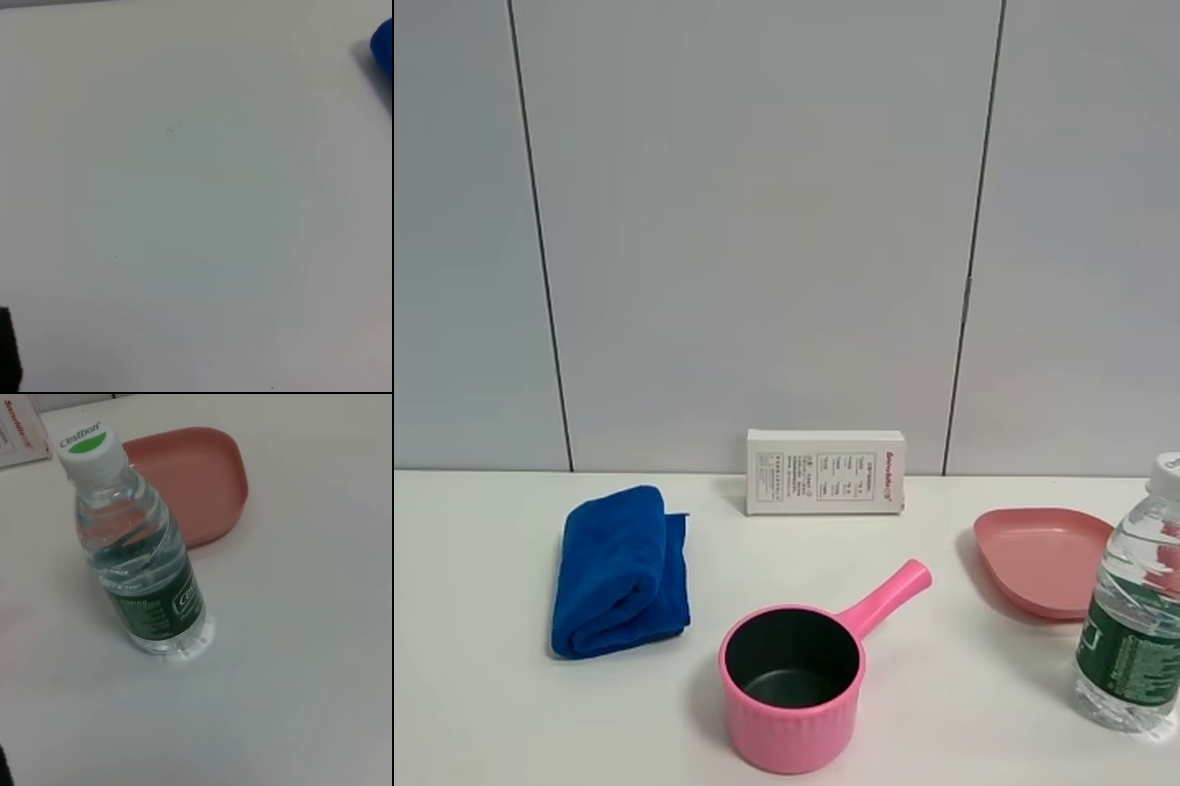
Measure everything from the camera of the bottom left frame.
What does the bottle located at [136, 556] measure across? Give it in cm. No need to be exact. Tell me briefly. A grasp on the bottle located at [136, 556] requires a jaw opening of about 5 cm.
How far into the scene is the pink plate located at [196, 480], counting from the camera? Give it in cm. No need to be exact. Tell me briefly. The pink plate located at [196, 480] sits 48 cm from the camera.
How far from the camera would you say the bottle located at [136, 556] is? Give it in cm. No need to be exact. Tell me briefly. The estimated depth of the bottle located at [136, 556] from the camera is 30 cm.
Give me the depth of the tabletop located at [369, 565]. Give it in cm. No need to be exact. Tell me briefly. From the viewpoint of this photo, the tabletop located at [369, 565] is 40 cm away.
